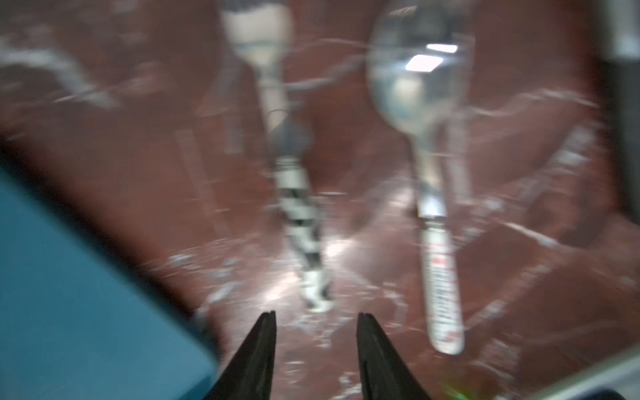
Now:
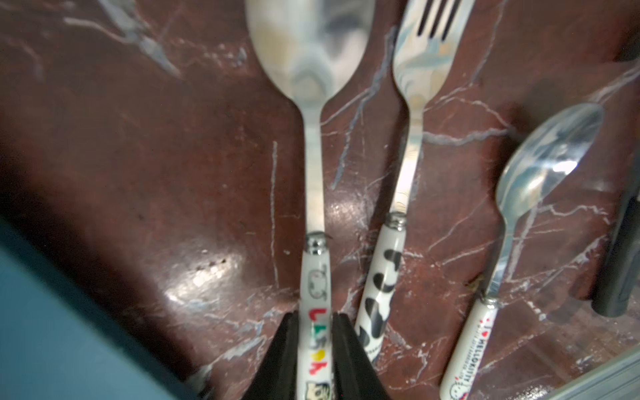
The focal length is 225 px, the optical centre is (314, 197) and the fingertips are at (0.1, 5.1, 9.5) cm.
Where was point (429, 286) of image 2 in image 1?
[362, 222]
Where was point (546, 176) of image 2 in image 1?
[421, 79]
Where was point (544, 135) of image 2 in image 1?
[386, 36]
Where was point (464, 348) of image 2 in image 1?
[428, 281]
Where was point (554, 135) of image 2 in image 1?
[397, 32]
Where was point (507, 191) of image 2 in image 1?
[386, 108]
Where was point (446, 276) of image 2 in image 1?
[379, 209]
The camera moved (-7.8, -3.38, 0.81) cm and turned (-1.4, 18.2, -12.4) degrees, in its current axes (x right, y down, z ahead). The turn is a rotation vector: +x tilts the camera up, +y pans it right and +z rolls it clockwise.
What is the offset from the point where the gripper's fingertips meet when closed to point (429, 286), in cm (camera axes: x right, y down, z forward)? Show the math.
Match in image 1: (362, 222)
Lens distortion: small
Corrected for the turn = (362, 222) rotated by (1.4, -18.2, 12.4) degrees = (284, 218)
Shift in x = 284 - 429 = -145 px
Pixels from centre = 284 - 314 = -30 px
Depth = (focal length · move right - pixels from centre · move ahead) / shift = (225 · (-7.8) - (-30) · 0.81) / (-145) = (-1755 - (-24.3)) / (-145) = -1730.7 / (-145) = 11.9 cm
Right of the camera ≈ 6.0 cm
Down from the camera ≈ 4.5 cm
From the fingertips = (right, down, depth) - fingertips = (6.0, 4.5, 11.9) - (0.1, 5.1, 9.5) = (5.9, -0.6, 2.4) cm
Would closing now pinch that exact spot? no
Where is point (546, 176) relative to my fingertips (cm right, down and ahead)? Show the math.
Match in image 1: (421, 79)
Lens distortion: small
Corrected for the turn = (421, 79) rotated by (1.4, -18.2, 12.4) degrees = (364, 101)
Shift in x = 364 - 546 = -182 px
Pixels from centre = 364 - 314 = 50 px
Depth = (focal length · move right - pixels from centre · move ahead) / shift = (225 · (-7.8) - 50 · 0.81) / (-182) = (-1755 - 40.5) / (-182) = -1795.5 / (-182) = 9.9 cm
Right of the camera = (x - centre x) · depth / focal length = (546 - 314) · 9.9 / 225 = 10.2 cm
Down from the camera = (y - centre y) · depth / focal length = (176 - 197) · 9.9 / 225 = -0.9 cm
From the fingertips = (right, down, depth) - fingertips = (10.2, -0.9, 9.9) - (0.1, 5.1, 9.5) = (10.1, -6.0, 0.4) cm
Would closing now pinch that exact spot? no
